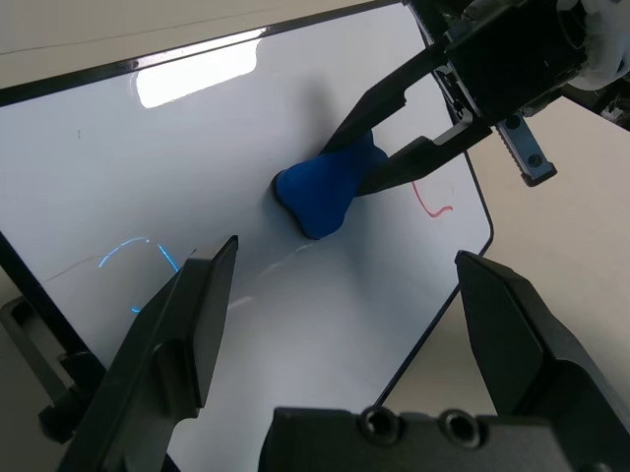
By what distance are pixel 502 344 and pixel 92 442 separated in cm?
8.9

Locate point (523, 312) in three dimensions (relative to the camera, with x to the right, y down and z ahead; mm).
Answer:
(48, 17, 90)

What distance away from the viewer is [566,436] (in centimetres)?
7.8

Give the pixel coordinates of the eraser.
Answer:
(320,196)

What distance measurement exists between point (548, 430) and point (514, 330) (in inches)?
1.36

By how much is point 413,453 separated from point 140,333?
0.057 meters

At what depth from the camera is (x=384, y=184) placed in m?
0.222

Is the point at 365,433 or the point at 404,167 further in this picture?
the point at 404,167

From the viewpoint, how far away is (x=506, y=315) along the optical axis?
0.096 metres

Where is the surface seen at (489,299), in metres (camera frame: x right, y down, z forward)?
(0.047, 0.016, 0.105)

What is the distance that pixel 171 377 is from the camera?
82mm

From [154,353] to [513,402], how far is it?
0.080 m

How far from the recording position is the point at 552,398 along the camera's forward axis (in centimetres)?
8.3

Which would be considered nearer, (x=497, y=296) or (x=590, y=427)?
(x=590, y=427)

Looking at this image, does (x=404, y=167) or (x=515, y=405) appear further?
(x=404, y=167)

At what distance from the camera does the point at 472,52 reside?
0.571 ft

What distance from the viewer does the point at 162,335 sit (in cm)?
7.8

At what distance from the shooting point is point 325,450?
0.180 ft
